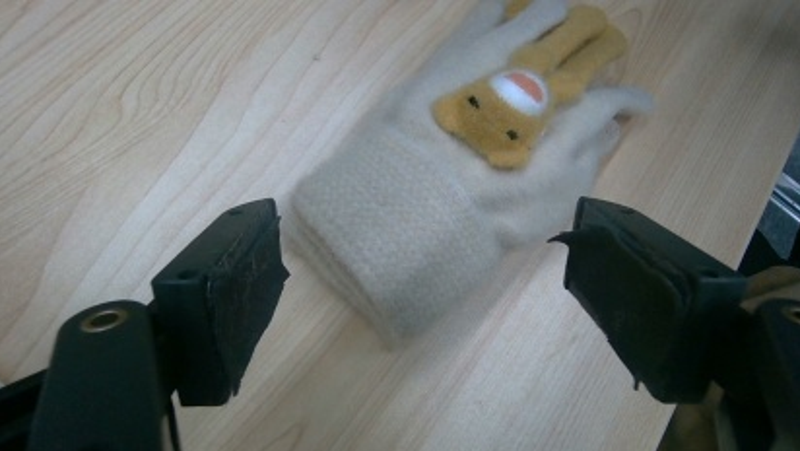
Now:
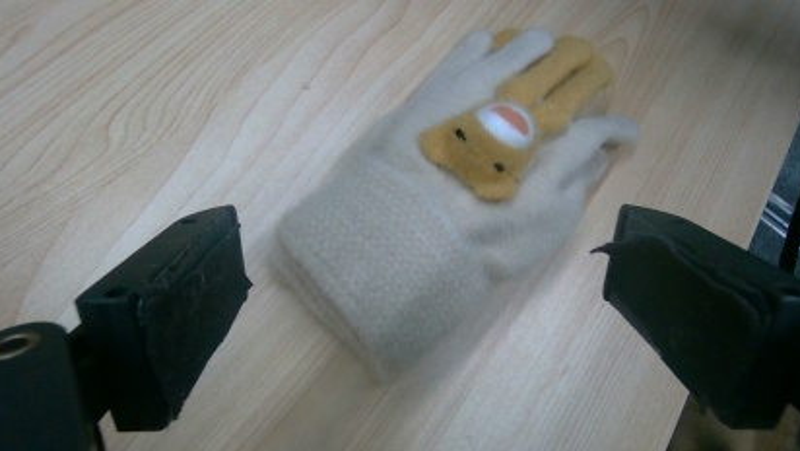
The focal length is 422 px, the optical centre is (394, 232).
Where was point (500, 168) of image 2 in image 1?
[513, 135]
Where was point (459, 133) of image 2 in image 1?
[472, 100]
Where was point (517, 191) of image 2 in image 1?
[530, 159]
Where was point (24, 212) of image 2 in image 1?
[41, 182]
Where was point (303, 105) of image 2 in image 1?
[314, 76]
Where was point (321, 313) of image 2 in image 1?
[335, 281]
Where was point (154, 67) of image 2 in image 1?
[164, 37]
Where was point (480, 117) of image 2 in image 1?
[494, 84]
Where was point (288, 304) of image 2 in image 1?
[302, 272]
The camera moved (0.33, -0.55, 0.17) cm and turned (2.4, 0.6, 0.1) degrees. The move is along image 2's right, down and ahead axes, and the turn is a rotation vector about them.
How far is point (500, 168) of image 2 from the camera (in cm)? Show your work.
In image 1: (513, 135)
Lens distortion: small
With the camera's turn undone = (513, 135) rotated by (-2.4, -0.6, -0.1) degrees = (507, 153)
Disparity in y = 153 - 168 = -15 px
Pixels from centre = 153 - 232 = -79 px
Depth = (focal length * move down - pixels from centre * move ahead) / disparity = (422 * (-0.55) - (-79) * 0.17) / (-15) = (-232.1 - (-13.43)) / (-15) = -218.67 / (-15) = 14.6 cm
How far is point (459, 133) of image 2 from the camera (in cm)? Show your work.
In image 1: (472, 100)
Lens distortion: small
With the camera's turn undone = (472, 100) rotated by (-2.4, -0.6, -0.1) degrees = (466, 119)
Disparity in y = 119 - 133 = -14 px
Pixels from centre = 119 - 232 = -113 px
Depth = (focal length * move down - pixels from centre * move ahead) / disparity = (422 * (-0.55) - (-113) * 0.17) / (-14) = (-232.1 - (-19.21)) / (-14) = -212.89 / (-14) = 15.2 cm
